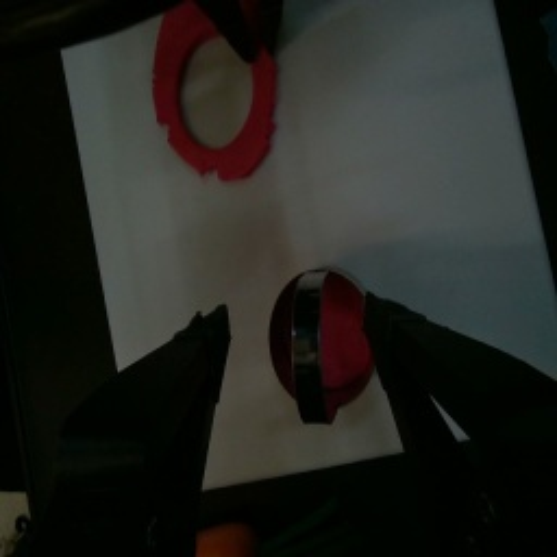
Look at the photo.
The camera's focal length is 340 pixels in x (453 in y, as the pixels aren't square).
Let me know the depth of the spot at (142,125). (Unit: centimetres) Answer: 23.4 cm.
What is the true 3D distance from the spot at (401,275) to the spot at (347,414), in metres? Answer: 0.070 m.
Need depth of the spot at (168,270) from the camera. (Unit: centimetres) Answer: 23.4 cm.
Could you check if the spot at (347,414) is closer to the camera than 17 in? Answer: Yes.
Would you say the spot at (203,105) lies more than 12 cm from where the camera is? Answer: Yes.
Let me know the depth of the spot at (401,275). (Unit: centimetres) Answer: 19.4 cm.
